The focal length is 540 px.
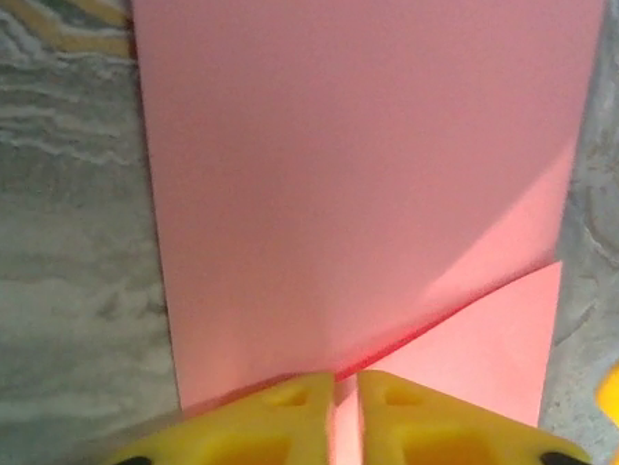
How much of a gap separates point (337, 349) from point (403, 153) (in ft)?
0.121

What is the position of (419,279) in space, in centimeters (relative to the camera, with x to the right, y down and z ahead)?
(2.2, 0.9, 10.8)

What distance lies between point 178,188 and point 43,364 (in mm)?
27

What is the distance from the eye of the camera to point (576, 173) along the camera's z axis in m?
0.137

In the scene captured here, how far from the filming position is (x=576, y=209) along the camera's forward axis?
14.4cm

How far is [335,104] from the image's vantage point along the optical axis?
80 mm

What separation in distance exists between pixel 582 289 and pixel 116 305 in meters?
0.143

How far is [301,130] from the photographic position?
7.8 cm

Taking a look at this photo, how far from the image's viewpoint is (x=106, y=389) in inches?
2.92

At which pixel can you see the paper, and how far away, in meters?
(370,113), 0.085 meters

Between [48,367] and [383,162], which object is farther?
[383,162]

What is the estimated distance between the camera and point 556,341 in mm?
164

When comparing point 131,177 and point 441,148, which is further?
point 441,148

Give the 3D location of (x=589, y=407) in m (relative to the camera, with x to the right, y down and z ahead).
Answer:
(0.108, 0.067, 0.206)

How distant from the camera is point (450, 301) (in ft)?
0.387

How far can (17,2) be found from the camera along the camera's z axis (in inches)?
2.06
